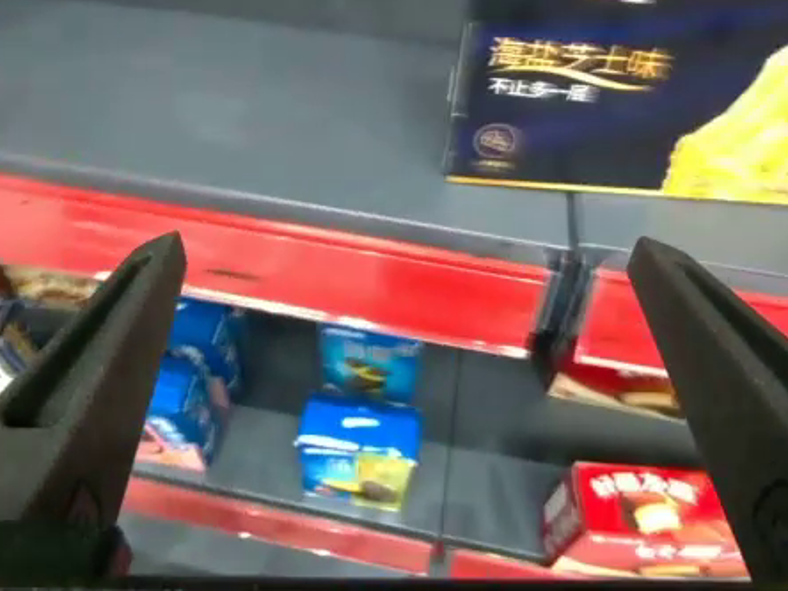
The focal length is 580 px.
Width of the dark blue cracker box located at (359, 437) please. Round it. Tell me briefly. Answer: roughly 10 cm
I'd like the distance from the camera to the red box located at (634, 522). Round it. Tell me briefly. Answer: Estimated at 45 cm.
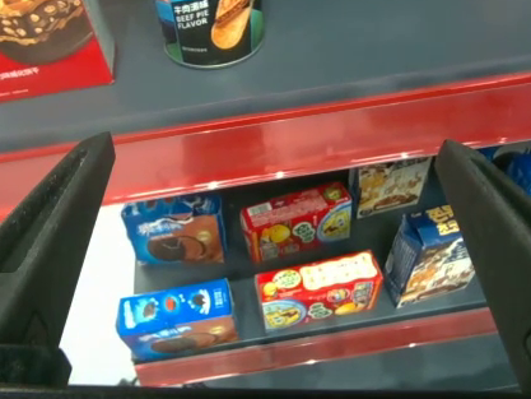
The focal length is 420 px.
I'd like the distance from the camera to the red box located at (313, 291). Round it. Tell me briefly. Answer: Estimated at 49 cm.
